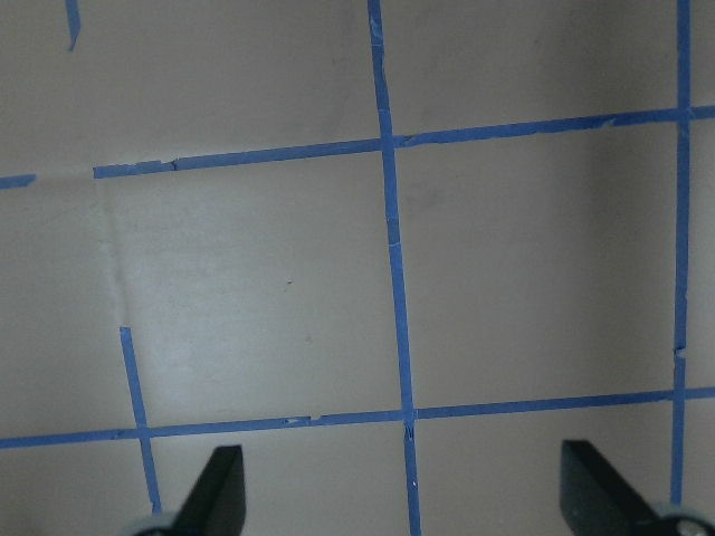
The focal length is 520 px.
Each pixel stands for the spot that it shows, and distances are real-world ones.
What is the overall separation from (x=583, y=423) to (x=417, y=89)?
1.069ft

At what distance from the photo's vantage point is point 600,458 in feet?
0.43

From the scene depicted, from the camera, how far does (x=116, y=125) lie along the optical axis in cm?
43.3

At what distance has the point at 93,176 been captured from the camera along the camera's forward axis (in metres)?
0.44

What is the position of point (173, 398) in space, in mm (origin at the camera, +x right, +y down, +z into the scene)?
(-170, 119, 475)

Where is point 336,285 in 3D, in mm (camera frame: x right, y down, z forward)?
(-20, 15, 450)

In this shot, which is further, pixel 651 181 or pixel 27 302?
pixel 27 302

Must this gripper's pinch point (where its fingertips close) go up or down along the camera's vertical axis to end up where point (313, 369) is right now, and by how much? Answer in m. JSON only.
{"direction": "down", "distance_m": 0.033}

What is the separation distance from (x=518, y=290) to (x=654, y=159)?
0.15 m

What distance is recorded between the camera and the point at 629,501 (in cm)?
11.2

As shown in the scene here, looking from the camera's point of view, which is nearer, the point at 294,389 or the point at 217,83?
the point at 217,83

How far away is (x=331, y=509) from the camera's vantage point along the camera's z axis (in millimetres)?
491

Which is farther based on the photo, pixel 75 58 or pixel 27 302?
pixel 27 302

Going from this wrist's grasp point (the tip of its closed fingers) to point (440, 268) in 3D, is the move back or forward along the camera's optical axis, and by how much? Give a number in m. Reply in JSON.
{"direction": "forward", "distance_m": 0.284}

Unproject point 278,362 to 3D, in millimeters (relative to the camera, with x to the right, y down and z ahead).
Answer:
(-73, 85, 465)

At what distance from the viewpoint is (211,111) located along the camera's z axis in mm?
428

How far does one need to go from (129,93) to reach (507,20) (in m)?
0.31

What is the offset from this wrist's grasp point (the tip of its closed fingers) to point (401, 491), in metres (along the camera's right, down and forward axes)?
(0.027, 0.151, 0.324)

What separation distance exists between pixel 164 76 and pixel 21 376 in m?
0.30

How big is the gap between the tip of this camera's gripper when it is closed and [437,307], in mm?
297

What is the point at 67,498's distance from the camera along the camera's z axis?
500mm

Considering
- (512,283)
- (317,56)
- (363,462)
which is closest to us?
(317,56)

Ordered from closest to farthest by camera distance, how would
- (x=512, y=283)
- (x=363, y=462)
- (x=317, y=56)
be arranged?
(x=317, y=56) → (x=512, y=283) → (x=363, y=462)

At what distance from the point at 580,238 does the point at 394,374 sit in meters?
0.20

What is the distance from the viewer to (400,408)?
18.46 inches

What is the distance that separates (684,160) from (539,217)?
0.12 meters

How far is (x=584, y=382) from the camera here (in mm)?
458
